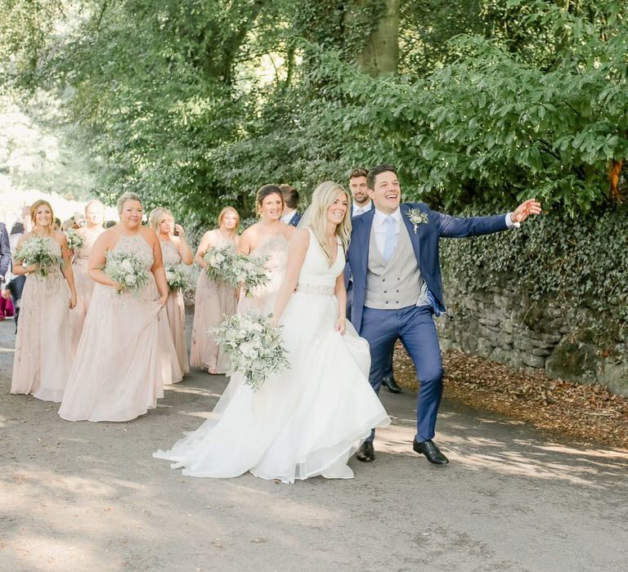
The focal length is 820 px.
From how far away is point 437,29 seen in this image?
14461mm

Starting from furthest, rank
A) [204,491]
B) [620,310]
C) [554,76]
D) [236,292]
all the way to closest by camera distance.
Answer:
1. [236,292]
2. [620,310]
3. [554,76]
4. [204,491]

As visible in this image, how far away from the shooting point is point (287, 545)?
483 cm

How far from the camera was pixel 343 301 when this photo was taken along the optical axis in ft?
23.0

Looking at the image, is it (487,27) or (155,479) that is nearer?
(155,479)

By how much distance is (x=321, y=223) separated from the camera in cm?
682

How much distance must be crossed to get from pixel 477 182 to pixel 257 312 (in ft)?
19.7

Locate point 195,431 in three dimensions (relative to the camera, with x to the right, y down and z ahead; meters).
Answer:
(-1.08, 1.32, 7.51)

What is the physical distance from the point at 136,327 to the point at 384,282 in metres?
3.19

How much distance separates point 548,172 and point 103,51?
44.5ft

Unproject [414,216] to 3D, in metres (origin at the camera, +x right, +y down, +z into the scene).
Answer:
(0.83, -0.58, 6.84)

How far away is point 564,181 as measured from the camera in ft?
27.6

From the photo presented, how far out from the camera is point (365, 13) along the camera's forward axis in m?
14.0

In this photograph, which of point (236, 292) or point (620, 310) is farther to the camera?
point (236, 292)

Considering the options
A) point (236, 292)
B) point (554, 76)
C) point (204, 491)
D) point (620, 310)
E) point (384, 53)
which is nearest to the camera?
point (204, 491)

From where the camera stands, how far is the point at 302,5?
14.9 meters

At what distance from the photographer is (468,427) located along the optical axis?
813 centimetres

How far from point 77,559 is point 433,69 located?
11471mm

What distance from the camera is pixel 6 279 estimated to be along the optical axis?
51.0 ft

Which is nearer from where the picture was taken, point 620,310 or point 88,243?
point 620,310

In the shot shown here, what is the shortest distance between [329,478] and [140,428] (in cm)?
246

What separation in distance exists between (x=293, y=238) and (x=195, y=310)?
5.60 m

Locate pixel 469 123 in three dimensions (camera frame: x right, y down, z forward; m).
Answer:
(1.50, -1.56, 7.94)
